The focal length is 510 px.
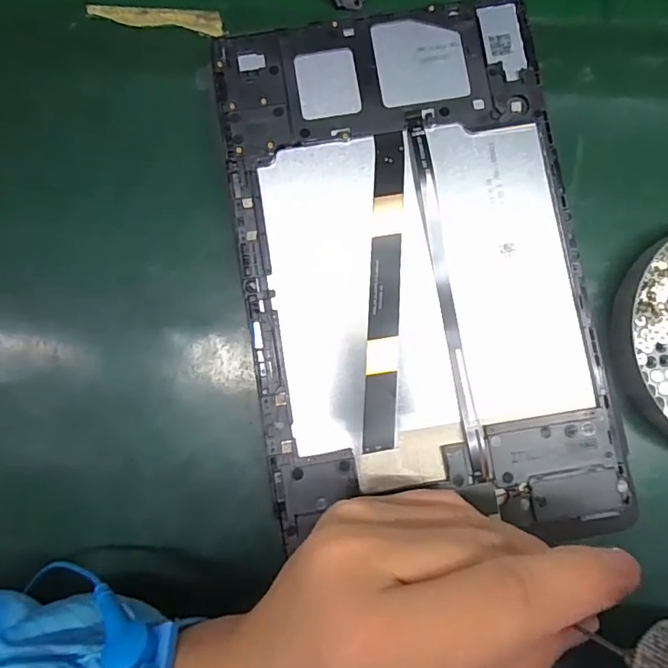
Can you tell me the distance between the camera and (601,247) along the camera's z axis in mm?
248

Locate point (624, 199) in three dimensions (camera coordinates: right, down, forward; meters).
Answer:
(0.146, -0.067, 0.248)

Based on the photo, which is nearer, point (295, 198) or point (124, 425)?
point (295, 198)

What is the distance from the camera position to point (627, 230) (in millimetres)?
247

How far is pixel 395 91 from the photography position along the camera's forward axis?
22.9cm

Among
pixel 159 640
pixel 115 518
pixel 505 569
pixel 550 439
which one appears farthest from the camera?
pixel 115 518

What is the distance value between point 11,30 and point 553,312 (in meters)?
0.31

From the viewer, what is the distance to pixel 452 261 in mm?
224

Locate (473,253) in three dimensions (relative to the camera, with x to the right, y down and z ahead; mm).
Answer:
(62, -36, 224)

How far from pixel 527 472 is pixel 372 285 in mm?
102

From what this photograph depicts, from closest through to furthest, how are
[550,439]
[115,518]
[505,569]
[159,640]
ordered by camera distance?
[505,569], [159,640], [550,439], [115,518]

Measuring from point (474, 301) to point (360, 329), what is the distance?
2.06 inches

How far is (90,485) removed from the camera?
249mm

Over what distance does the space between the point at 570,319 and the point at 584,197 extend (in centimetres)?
7.1

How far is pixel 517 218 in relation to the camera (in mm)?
224

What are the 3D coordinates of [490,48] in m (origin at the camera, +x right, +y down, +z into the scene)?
(0.073, -0.133, 0.228)

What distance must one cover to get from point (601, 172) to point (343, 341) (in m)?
0.16

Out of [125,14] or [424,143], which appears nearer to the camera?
[424,143]

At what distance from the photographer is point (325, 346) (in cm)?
22.5

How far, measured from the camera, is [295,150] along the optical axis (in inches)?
8.99

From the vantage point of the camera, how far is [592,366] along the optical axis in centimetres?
22.0

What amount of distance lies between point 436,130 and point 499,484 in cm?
15.8

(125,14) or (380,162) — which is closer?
(380,162)
